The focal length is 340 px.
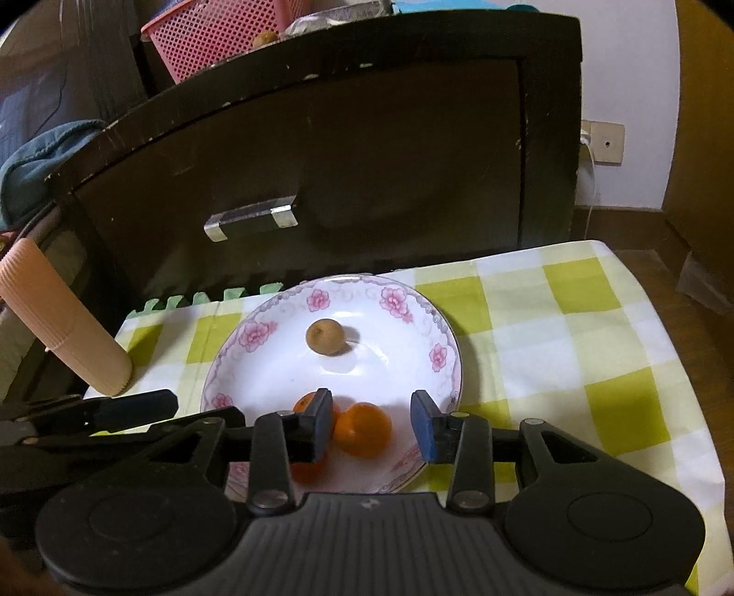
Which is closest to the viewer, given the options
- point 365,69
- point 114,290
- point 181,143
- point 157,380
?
point 365,69

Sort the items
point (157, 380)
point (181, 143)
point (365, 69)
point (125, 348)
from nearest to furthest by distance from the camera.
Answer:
point (365, 69) < point (181, 143) < point (157, 380) < point (125, 348)

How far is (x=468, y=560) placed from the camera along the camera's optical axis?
0.040 m

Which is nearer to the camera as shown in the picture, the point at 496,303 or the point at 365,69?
the point at 365,69

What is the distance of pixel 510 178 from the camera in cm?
23.1

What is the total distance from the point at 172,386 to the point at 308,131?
0.829 ft

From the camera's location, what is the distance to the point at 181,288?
357 mm

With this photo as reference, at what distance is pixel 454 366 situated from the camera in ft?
0.647

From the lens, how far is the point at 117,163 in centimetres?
23.7

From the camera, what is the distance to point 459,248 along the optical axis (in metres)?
0.286

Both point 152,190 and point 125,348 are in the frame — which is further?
point 125,348

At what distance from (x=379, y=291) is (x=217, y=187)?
16.8 cm

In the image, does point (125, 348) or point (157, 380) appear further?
point (125, 348)

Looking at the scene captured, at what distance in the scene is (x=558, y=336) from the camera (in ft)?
0.727

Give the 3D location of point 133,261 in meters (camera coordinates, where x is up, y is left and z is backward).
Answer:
(0.068, 0.281, -0.331)

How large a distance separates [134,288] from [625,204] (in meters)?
0.938

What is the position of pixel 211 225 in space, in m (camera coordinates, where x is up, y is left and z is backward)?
(0.082, 0.139, -0.270)

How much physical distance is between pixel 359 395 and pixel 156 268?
0.284 meters

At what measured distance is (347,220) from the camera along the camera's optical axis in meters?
0.277

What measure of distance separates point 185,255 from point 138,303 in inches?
5.48

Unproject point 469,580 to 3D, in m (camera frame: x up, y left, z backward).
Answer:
(-0.037, -0.014, -0.036)

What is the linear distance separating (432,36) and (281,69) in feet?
0.339

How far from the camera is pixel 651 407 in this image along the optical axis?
0.164 meters
